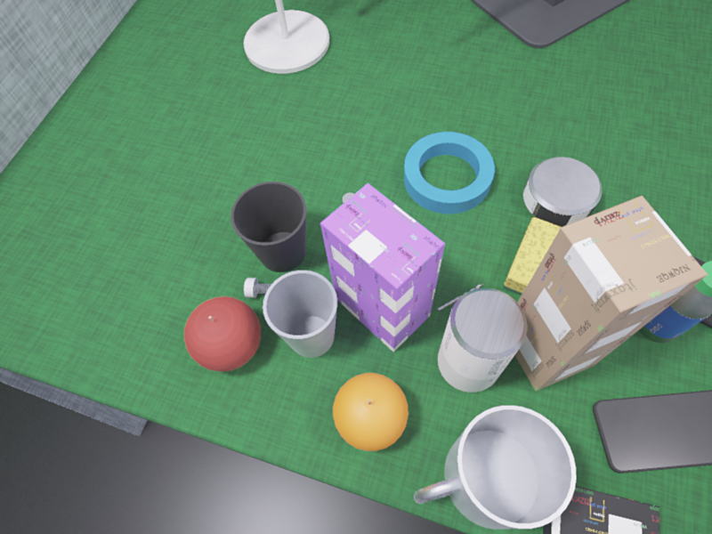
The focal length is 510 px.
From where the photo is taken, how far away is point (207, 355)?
1.657 feet

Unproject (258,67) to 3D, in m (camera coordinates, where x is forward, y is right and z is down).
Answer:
(0.768, -0.146, -0.300)

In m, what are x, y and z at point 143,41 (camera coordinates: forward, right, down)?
(0.814, -0.338, -0.359)

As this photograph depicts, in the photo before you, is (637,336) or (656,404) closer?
(656,404)

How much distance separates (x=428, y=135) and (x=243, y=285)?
0.998ft

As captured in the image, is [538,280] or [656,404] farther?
[656,404]

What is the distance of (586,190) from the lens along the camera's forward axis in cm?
60.2

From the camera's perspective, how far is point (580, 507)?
454 mm

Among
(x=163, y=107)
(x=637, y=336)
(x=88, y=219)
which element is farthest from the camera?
(x=163, y=107)

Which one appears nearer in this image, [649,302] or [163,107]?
[649,302]

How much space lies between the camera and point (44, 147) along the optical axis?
721 mm

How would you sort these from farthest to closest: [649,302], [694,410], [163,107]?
[163,107]
[694,410]
[649,302]

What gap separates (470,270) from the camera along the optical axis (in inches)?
23.62

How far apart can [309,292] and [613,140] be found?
1.506ft

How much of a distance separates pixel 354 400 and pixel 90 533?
3.362 ft

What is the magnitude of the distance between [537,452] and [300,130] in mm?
498

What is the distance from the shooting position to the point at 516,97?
0.72m

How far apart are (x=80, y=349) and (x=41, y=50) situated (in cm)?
43.7

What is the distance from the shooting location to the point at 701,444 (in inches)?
19.40

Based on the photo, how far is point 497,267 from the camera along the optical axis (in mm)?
600

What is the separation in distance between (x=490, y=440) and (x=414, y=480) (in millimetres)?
86

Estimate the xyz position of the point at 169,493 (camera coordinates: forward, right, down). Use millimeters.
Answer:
(1184, -432, 524)

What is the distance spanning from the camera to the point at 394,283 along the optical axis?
41.5 cm
